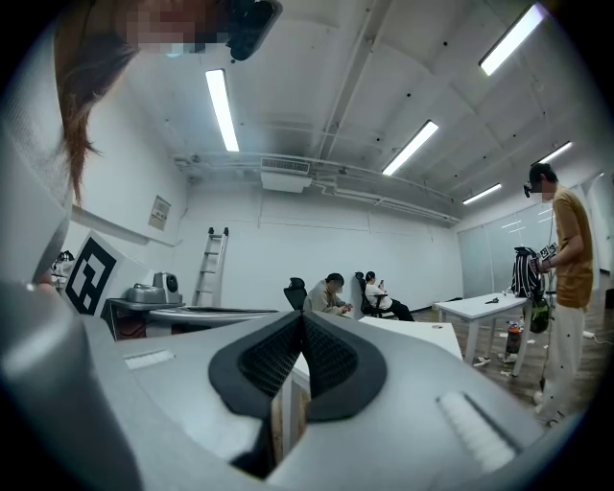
The white wall at pixel column 288, row 239 lies at a distance from the spot at pixel column 174, row 202 of about 242 cm.
The range from the camera to the spot at pixel column 239, row 170 is 264 cm.
For the spot at pixel column 380, row 244 versus the spot at pixel column 174, row 202, closer to the camera is the spot at pixel column 174, row 202.
Out of the spot at pixel column 291, row 166 and the spot at pixel column 356, row 156, closest to the camera is the spot at pixel column 291, row 166.
From the spot at pixel column 361, row 152 to the spot at pixel column 380, row 244 it is 207 cm.
The distance between the lens and the white wall at pixel column 288, row 239 is 284 cm.
From where the picture was taken, the spot at pixel column 289, row 176 is about 248 cm away.
